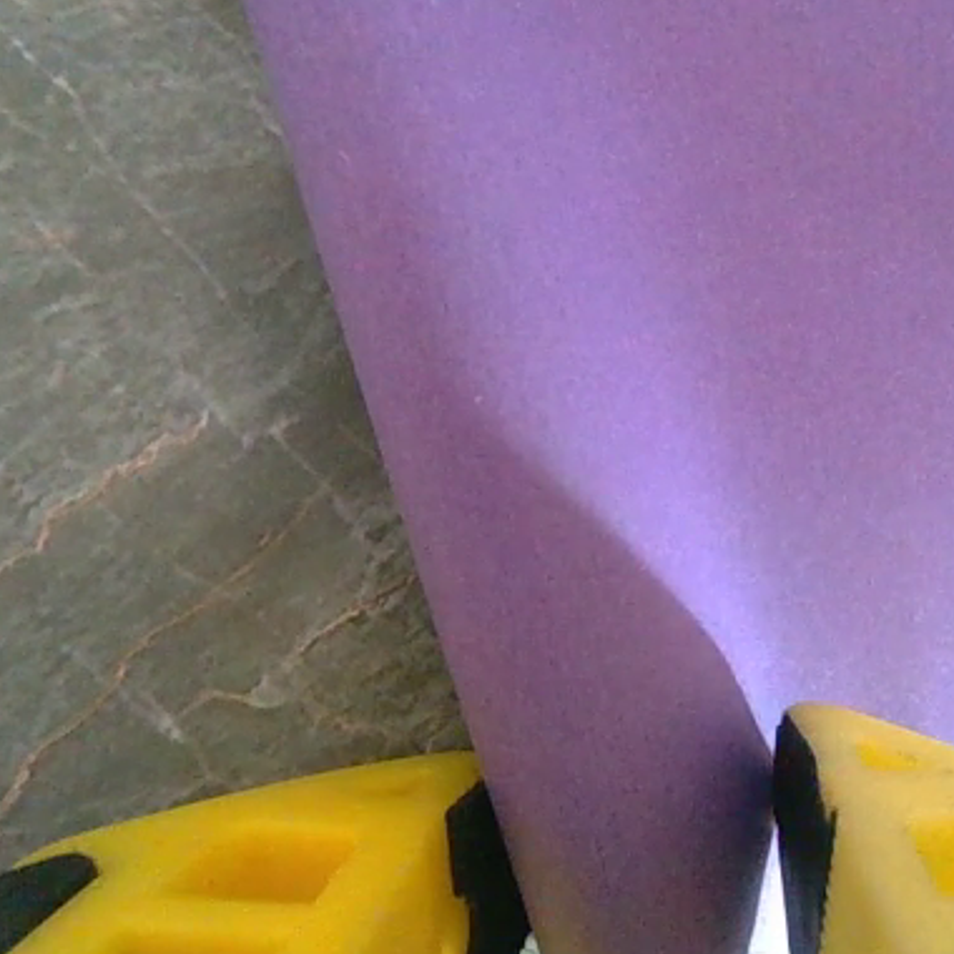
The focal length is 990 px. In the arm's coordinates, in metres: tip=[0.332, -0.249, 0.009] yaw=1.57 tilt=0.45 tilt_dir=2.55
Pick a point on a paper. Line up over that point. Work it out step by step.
Paper: at (817, 294)
Spot straight below the gripper: (615, 762)
Offset right in the image ≈ 0.019 m
Offset up in the image ≈ 0.043 m
Image right, in the arm's axes = (cos(yaw), sin(yaw)) = (cos(1.57), sin(1.57)) = (0.001, 1.000)
Image up, in the arm's axes = (-sin(yaw), cos(yaw)) = (-1.000, 0.001)
Move = offset right × image right + offset up × image up = 0.019 × (0.001, 1.000) + 0.043 × (-1.000, 0.001) = (-0.043, 0.019) m
New position = tip + move = (0.332, -0.249) + (-0.043, 0.019) = (0.289, -0.230) m
Length of the move = √((-0.043)² + 0.019²) = 0.047 m
Lined up to begin with (within 0.02 m)? 0.047 ≥ 0.02, so no
